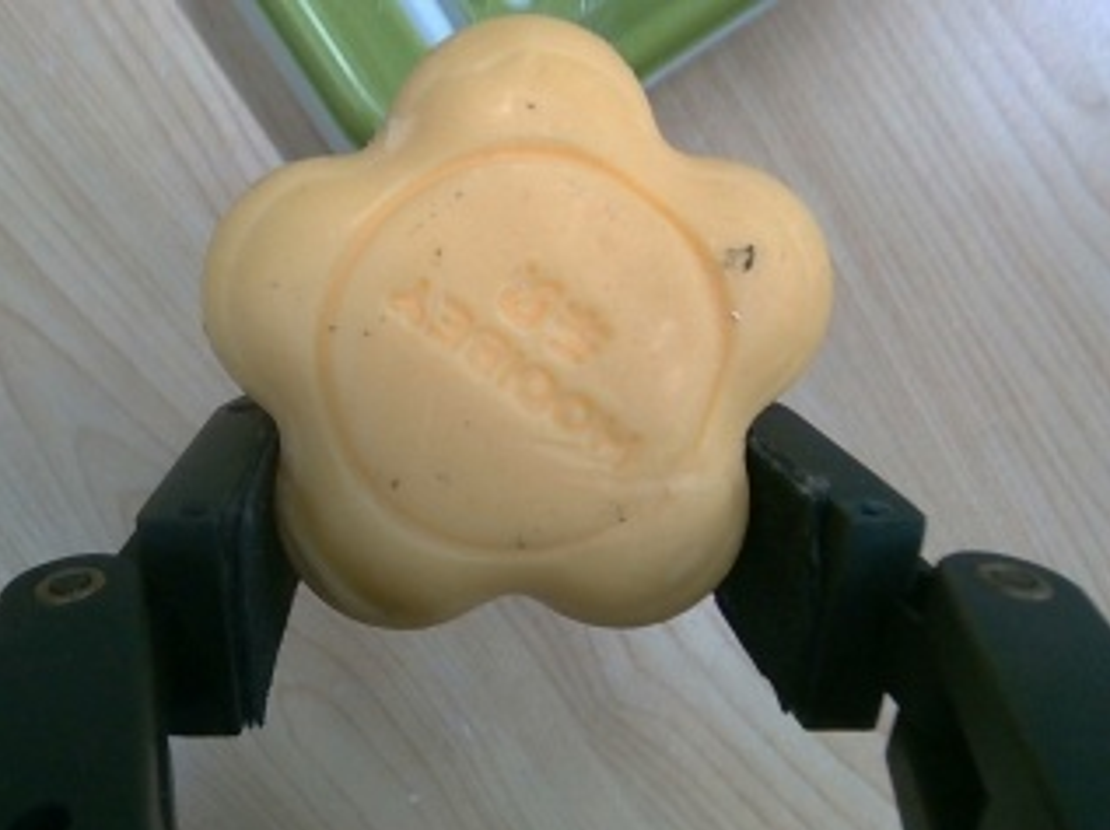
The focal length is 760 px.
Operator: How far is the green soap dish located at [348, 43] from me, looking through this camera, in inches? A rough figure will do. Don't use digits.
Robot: Four inches.
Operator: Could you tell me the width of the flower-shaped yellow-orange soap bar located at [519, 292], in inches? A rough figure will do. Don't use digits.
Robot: Two inches.
